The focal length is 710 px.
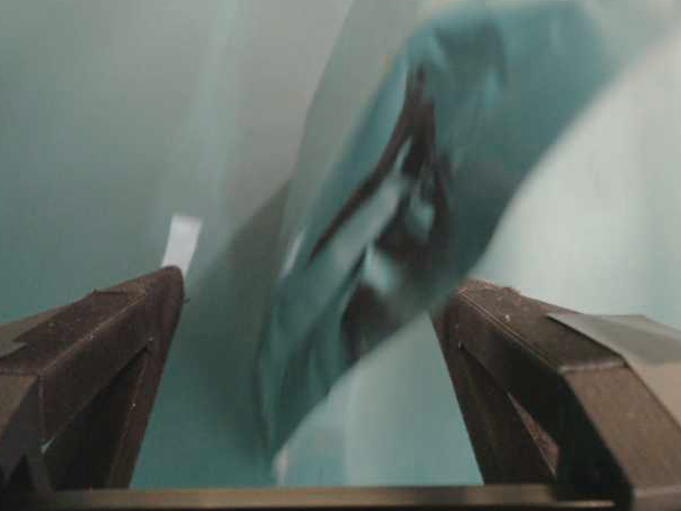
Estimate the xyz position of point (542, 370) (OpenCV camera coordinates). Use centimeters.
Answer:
(2.6, 1.5, 9.1)

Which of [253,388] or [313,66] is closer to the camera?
[253,388]

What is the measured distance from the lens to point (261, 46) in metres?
0.251

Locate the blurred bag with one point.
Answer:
(365, 207)

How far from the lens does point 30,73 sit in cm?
22.7

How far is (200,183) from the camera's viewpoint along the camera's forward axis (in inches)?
8.57

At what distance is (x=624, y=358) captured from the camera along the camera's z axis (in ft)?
0.291

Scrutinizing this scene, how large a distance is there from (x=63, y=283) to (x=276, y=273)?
5.9cm

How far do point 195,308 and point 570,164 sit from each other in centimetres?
13.9

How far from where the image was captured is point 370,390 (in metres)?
0.195

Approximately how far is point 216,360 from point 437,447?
6.4cm

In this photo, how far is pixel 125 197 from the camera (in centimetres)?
21.1

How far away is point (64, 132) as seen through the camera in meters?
0.218

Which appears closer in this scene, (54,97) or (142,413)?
(142,413)

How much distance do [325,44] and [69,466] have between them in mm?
185

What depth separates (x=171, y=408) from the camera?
0.600ft

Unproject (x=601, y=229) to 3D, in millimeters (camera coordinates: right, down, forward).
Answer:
(86, -9, 237)

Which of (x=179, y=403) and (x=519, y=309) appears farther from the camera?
(x=179, y=403)
